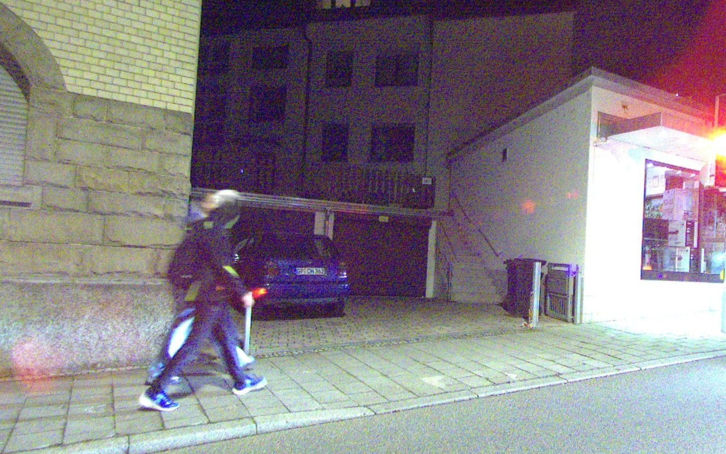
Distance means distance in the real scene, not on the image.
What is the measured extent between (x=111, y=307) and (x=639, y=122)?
779cm

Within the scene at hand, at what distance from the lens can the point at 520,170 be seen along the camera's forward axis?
1119 centimetres

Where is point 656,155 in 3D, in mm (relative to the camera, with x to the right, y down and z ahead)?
(5721, -1349, 9417)

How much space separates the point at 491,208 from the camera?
1271 cm

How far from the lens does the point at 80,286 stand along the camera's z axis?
546cm

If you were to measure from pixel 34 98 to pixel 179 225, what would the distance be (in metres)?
2.31

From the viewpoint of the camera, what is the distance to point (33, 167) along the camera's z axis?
532 centimetres

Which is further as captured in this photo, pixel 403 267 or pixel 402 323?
pixel 403 267

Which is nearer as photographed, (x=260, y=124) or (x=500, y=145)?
(x=500, y=145)

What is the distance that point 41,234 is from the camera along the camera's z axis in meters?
5.39

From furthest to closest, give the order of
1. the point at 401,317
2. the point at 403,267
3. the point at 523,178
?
the point at 403,267
the point at 523,178
the point at 401,317

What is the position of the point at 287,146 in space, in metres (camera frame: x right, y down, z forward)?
(-2.76, -2.87, 19.56)

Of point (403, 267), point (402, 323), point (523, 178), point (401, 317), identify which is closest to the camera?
point (402, 323)

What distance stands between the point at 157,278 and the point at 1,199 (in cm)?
221

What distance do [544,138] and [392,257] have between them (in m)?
5.10

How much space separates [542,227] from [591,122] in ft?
7.40

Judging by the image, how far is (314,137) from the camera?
19.6 metres

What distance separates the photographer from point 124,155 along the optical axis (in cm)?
564

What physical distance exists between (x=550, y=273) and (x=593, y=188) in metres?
1.70

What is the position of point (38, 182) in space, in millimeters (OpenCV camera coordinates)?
(-3126, -414, 5337)

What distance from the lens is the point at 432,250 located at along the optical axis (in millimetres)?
13614

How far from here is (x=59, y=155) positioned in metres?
5.43

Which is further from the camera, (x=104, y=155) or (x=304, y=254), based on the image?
(x=304, y=254)
